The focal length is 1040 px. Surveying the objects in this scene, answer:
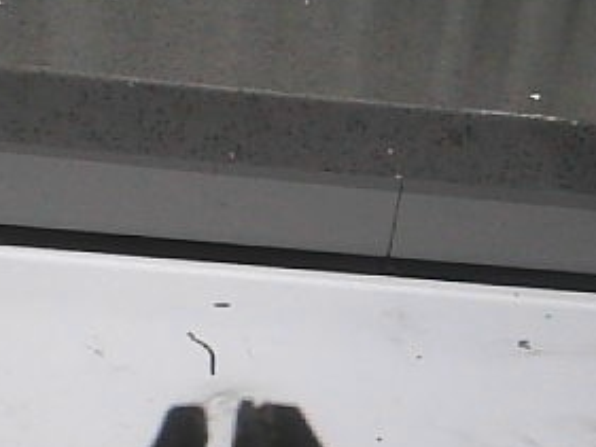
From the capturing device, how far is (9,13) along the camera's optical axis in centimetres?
58.3

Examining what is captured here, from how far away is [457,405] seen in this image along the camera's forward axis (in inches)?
17.79

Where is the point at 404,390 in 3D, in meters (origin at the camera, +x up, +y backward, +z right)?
(-0.073, -0.457, 0.046)

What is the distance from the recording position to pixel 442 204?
0.544 m

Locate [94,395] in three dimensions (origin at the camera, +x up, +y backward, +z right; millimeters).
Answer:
(-71, -423, -84)

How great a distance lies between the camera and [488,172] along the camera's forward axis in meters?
0.533

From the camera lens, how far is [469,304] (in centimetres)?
53.6

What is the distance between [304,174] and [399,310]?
0.275ft

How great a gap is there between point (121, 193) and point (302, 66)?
11.7 cm

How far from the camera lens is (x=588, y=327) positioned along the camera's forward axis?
53.2 centimetres

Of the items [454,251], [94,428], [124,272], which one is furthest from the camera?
[454,251]

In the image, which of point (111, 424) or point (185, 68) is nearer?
point (111, 424)

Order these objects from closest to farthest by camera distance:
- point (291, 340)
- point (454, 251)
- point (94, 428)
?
point (94, 428)
point (291, 340)
point (454, 251)

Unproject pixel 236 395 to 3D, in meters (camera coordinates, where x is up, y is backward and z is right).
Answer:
(-0.073, -0.438, -0.026)

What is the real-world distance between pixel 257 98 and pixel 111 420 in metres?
0.179

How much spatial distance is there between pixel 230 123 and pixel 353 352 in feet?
0.421

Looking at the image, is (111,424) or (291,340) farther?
(291,340)

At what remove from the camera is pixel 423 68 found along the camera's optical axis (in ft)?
1.897

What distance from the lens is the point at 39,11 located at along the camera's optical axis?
0.596 metres

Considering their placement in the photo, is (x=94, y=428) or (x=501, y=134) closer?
(x=94, y=428)

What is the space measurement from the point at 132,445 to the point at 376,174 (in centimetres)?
20.2

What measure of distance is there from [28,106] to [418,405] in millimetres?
235

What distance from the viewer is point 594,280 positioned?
1.885 feet
